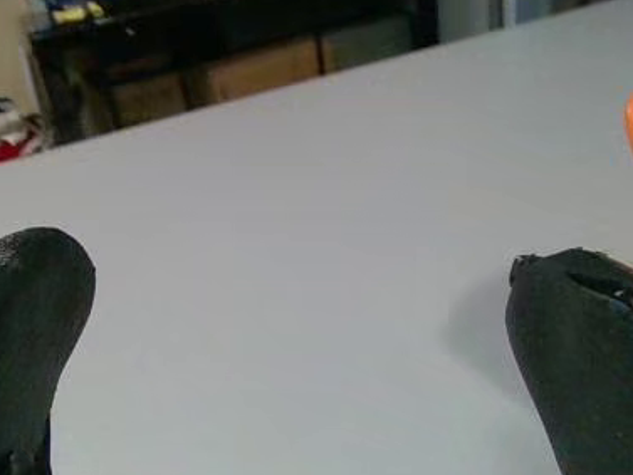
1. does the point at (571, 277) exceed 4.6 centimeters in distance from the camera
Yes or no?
Yes.
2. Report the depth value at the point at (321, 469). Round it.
29 centimeters.
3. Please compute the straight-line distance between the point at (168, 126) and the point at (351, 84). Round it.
24 centimeters.
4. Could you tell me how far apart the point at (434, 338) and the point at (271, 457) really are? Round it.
11 centimeters.
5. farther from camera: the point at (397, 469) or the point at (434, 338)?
The point at (434, 338).
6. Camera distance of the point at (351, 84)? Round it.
88 centimeters.
